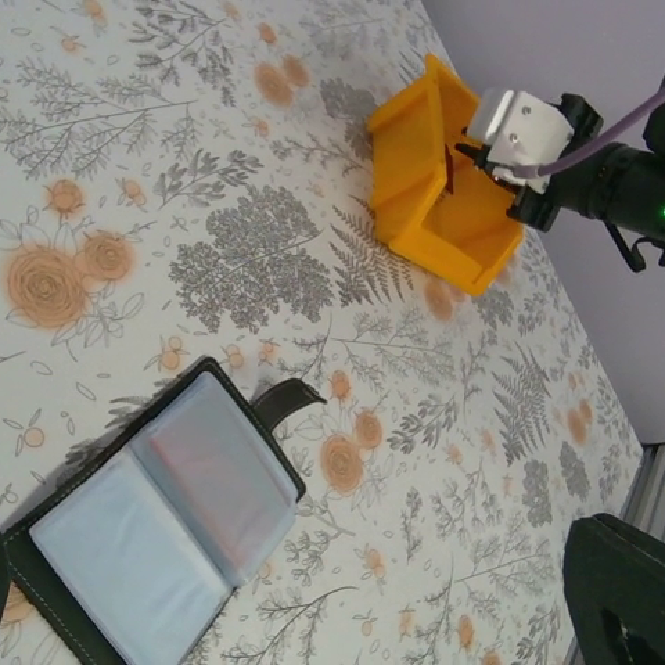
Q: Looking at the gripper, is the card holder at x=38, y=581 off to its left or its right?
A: left
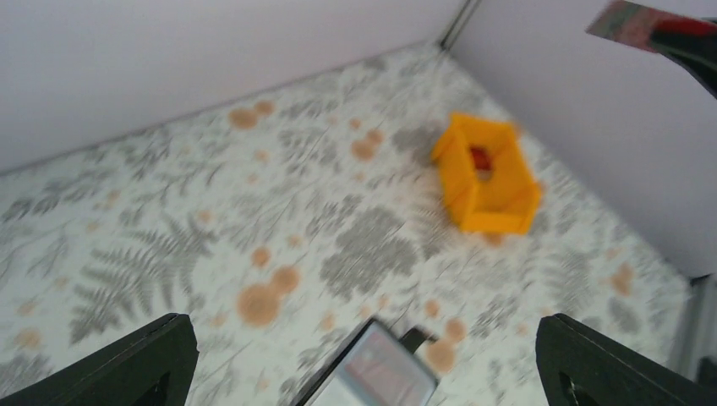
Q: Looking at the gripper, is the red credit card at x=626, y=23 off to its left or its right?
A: right
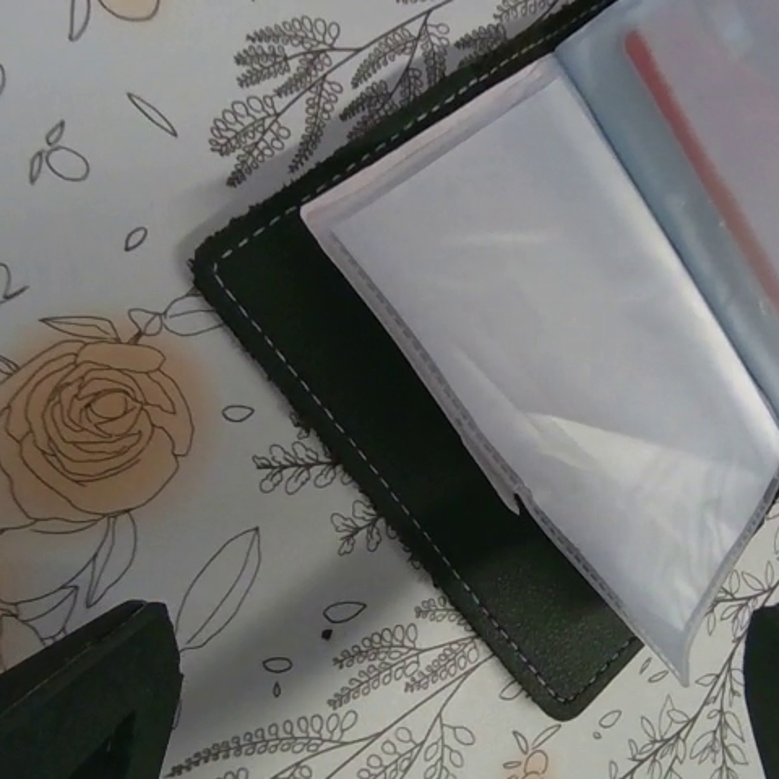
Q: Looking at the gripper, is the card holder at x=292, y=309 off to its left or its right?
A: left
